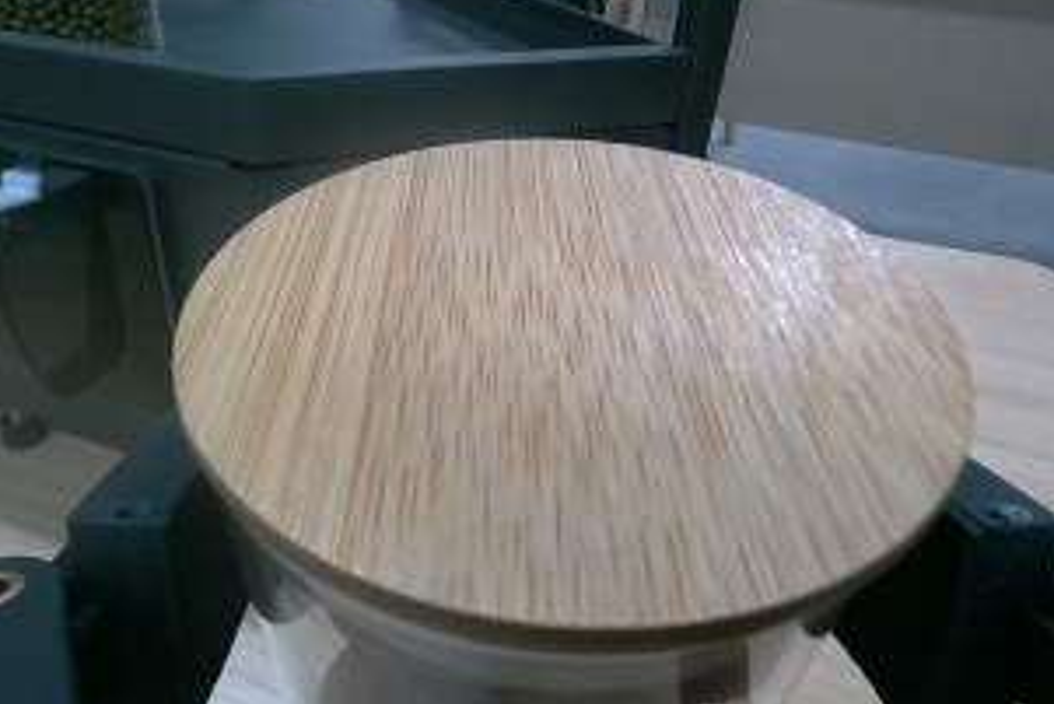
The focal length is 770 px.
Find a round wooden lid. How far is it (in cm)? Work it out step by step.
Pixel: (576, 387)
Endpoints: (176, 394), (971, 394)
Apparent size = 971 - 176 = 795 px
True size ≈ 6.7 cm
Distance from the camera = focal length · true size / apparent size = 770 · 6.7 / 795 = 6.5 cm
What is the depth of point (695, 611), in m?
0.049
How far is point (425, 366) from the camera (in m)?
0.066
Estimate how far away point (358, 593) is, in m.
0.052
